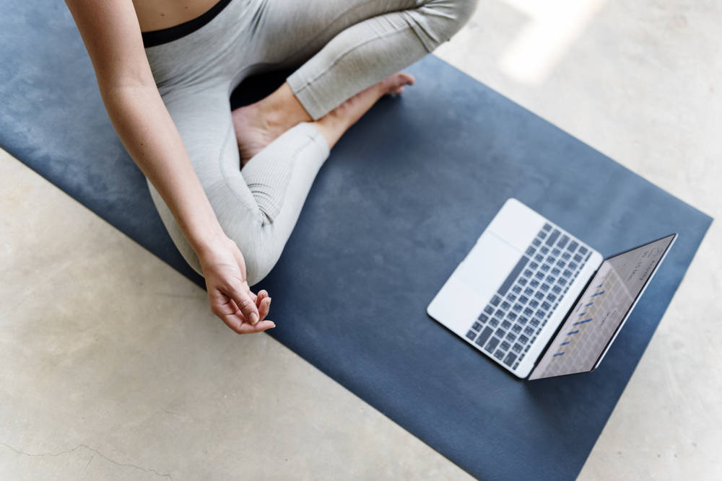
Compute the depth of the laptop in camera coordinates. Around 113.0 cm.
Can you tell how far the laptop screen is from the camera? Depth: 100.6 cm.
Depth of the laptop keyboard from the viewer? I'd say 113.1 cm.
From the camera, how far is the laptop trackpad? Roughly 115.0 cm.
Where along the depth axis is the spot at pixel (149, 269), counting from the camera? Somewhere near 113.3 cm.
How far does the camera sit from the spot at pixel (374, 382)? 109.8 cm from the camera.
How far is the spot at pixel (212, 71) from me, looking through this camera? About 104.4 cm.
